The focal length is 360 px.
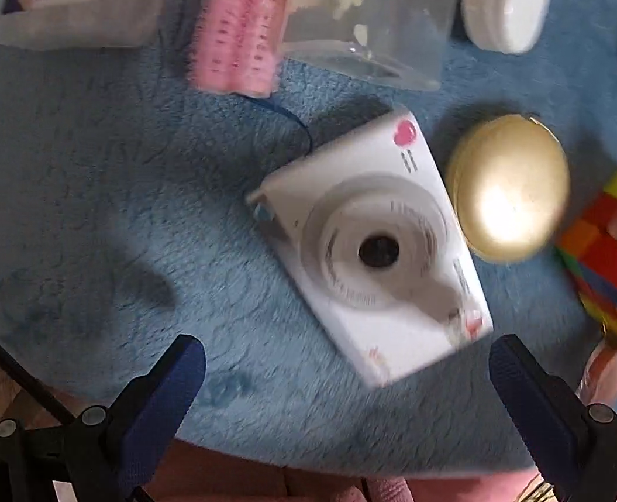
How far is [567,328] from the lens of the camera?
0.136 m

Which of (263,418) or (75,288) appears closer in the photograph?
(75,288)

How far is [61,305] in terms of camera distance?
108 millimetres

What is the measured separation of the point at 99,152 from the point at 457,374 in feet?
0.494

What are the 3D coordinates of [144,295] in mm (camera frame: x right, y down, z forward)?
(-54, 15, 108)

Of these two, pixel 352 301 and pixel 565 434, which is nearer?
pixel 565 434

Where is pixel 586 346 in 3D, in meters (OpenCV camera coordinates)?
(0.144, 0.052, 0.142)

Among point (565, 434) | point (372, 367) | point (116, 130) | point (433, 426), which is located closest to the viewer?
point (565, 434)

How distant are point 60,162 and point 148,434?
83 mm

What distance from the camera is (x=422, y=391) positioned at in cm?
13.0

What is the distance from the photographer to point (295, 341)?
0.384 ft

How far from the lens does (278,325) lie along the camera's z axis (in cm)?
11.5

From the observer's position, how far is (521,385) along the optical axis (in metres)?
0.080

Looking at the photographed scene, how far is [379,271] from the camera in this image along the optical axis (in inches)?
3.98

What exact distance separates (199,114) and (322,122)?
1.37 inches

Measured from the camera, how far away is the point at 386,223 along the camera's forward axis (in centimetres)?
9.5

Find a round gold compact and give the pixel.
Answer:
[510, 192]

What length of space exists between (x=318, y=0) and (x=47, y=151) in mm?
93
